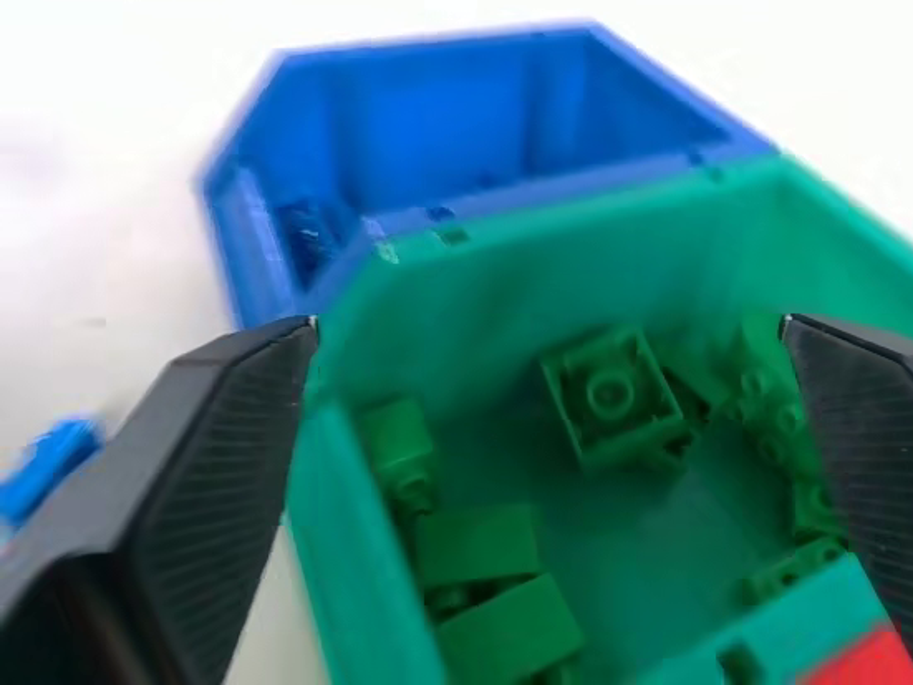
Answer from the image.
- Would shifting the blue block at column 72, row 443 a little to the left in the picture bring it closer to the green stud-topped block at column 617, row 403 there?
= no
- With x increasing rightward, is the step dx from the green stud-topped block at column 617, row 403 to the image centre positive?
= no
